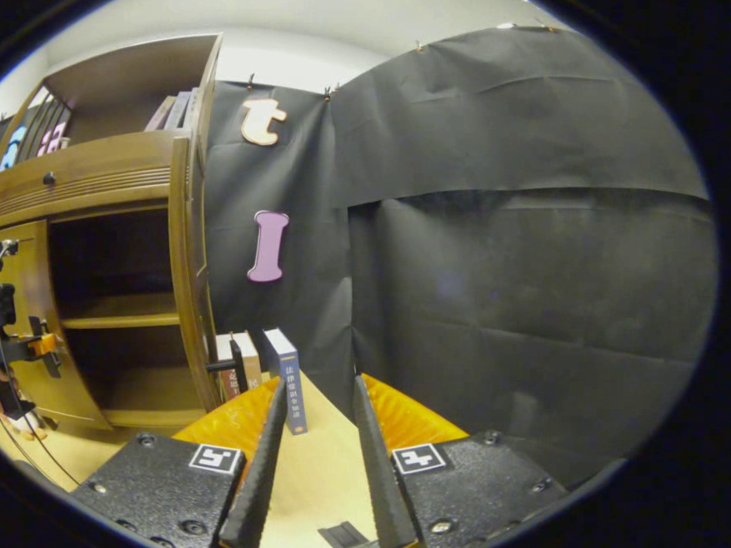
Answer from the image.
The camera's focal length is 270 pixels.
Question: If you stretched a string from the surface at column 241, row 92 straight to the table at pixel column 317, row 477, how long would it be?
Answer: 1692 mm.

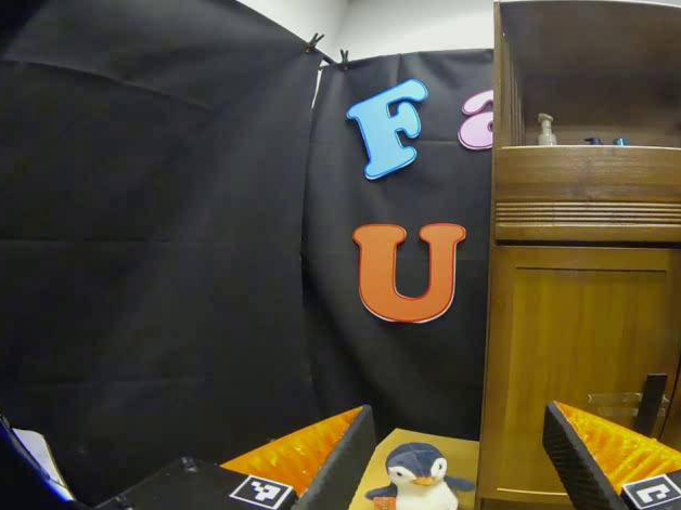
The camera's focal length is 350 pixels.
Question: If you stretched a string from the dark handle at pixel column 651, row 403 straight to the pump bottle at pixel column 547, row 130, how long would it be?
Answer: 688 mm.

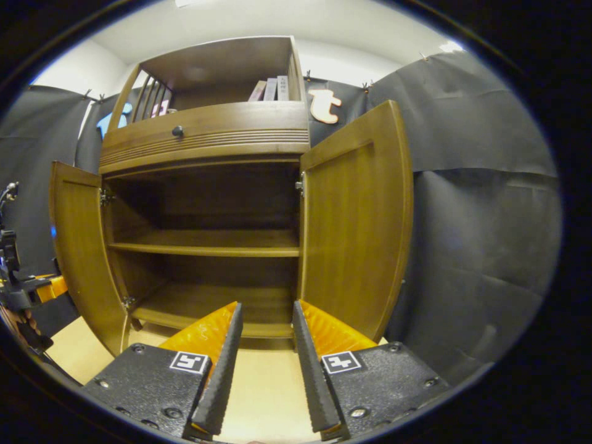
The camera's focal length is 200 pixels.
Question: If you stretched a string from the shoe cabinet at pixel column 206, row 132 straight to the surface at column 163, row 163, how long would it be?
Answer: 126 mm.

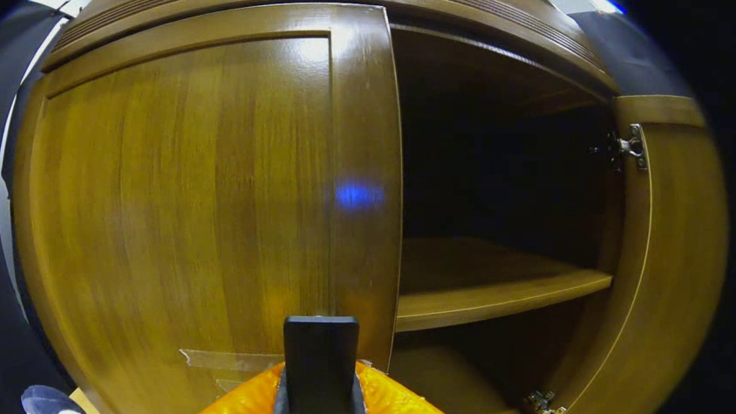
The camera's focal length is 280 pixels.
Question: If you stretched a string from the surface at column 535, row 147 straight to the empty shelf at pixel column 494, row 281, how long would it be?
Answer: 246 mm.

